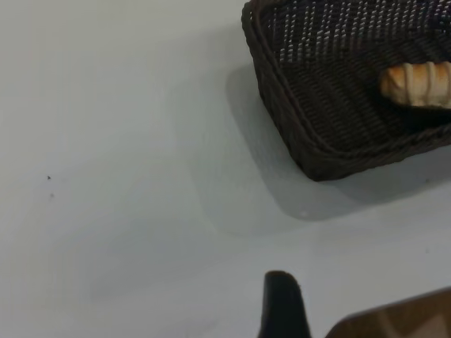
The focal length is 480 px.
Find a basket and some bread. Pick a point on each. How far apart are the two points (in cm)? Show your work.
Basket: pixel (316, 118), depth ≈ 49.3 cm
Bread: pixel (419, 83), depth ≈ 44.7 cm
Gap across the image ≈ 8.6 cm
Depth gap = 49.3 - 44.7 = 4.6 cm
Straight-line distance = √(gap across the image² + depth gap²) = √(8.6² + 4.6²) = 9.8 cm
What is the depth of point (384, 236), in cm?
45.0
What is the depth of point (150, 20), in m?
0.576
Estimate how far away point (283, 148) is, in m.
0.496
